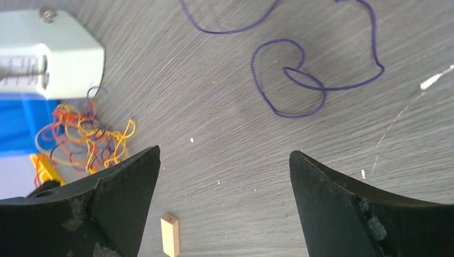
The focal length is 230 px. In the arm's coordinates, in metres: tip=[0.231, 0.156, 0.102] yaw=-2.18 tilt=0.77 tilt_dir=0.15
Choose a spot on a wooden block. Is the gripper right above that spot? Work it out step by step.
Wooden block: at (169, 221)
Going straight down, the gripper lands at: (277, 119)
Error right in the image ≈ -0.153 m
Error up in the image ≈ -0.187 m
Image right, in the arm's axes = (cos(yaw), sin(yaw)) = (cos(-2.18), sin(-2.18)) = (-0.572, -0.820)
Image up, in the arm's axes = (-sin(yaw), cos(yaw)) = (0.820, -0.572)
Move = error right × image right + error up × image up = -0.153 × (-0.572, -0.820) + (-0.187) × (0.820, -0.572) = (-0.066, 0.232) m
Target = tip + move = (0.231, 0.156) + (-0.066, 0.232) = (0.165, 0.388) m
Length of the move = √((-0.066)² + 0.232²) = 0.241 m
Lined up (within 0.02 m)? 0.241 ≥ 0.02, so no
